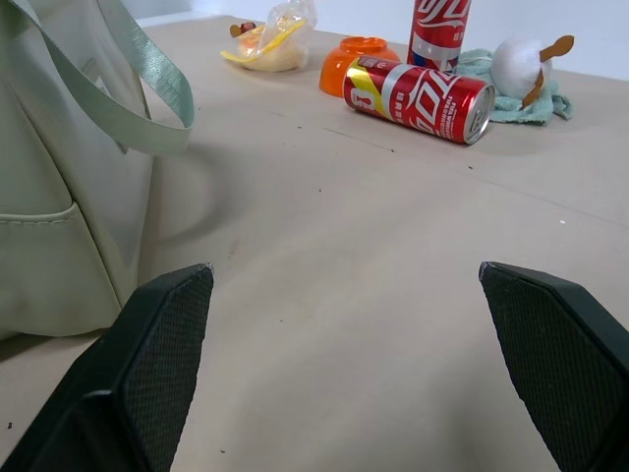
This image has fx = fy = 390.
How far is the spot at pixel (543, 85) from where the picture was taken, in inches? I'd estimate 15.9 in.
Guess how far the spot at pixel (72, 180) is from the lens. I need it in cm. Roughly 13.9 cm from the viewpoint.
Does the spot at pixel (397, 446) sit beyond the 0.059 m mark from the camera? yes
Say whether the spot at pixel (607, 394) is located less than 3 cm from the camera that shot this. no
